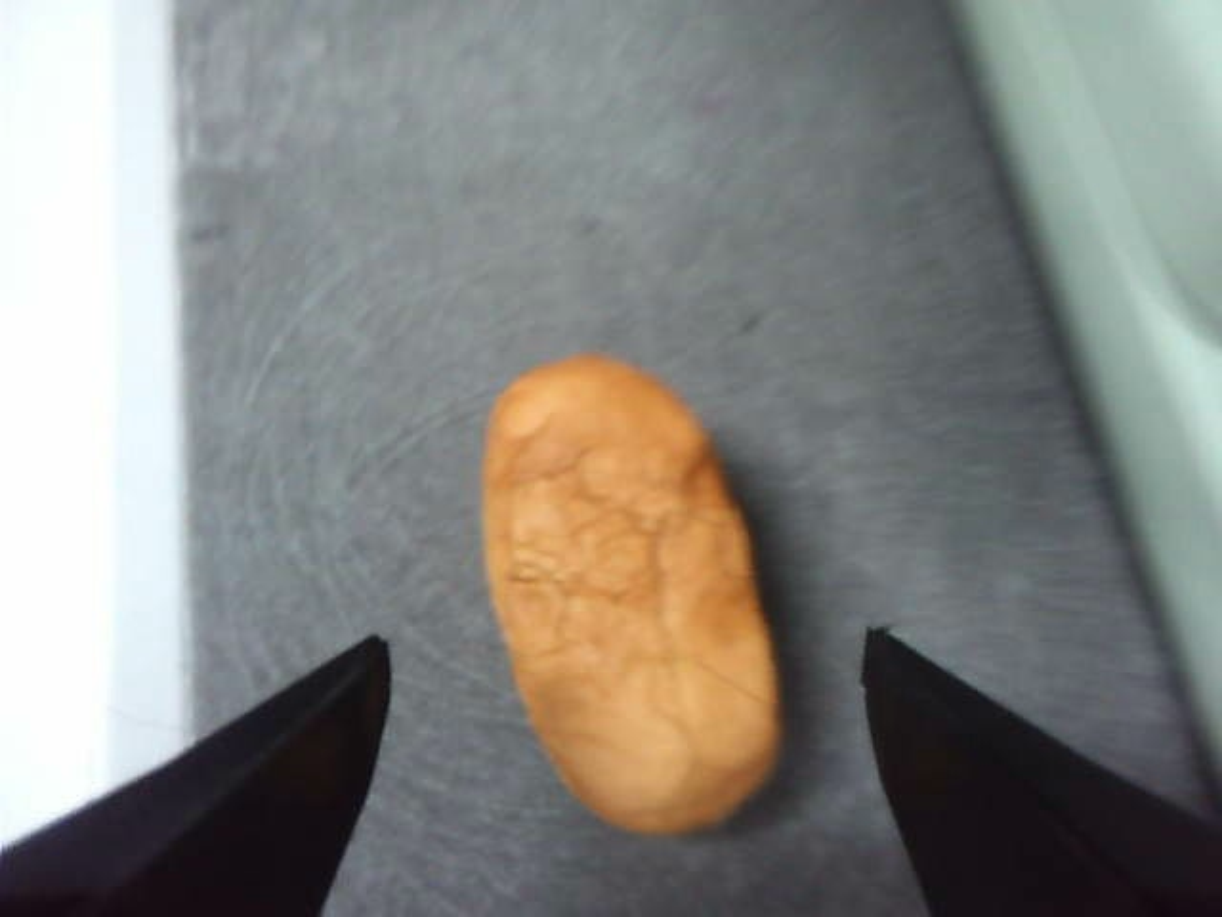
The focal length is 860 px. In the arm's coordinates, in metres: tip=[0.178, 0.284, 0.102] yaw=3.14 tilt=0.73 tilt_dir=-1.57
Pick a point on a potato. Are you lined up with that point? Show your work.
Potato: at (631, 595)
Going straight down, the gripper lands at: (630, 684)
Offset right in the picture ≈ 0.000 m
Offset up in the picture ≈ 0.015 m
Picture right, in the arm's axes = (cos(yaw), sin(yaw)) = (cos(3.14), sin(3.14)) = (-1.000, 0.002)
Picture up, in the arm's axes = (-sin(yaw), cos(yaw)) = (-0.002, -1.000)
Move = offset right · picture right + offset up · picture up = 0.000 · (-1.000, 0.002) + 0.015 · (-0.002, -1.000) = (0.000, -0.015) m
Goal = tip + move = (0.178, 0.284) + (0.000, -0.015) = (0.178, 0.269) m
Length of the move = √(0.000² + (-0.015)²) = 0.015 m
Lined up (within 0.02 m)? 0.015 < 0.02, so yes
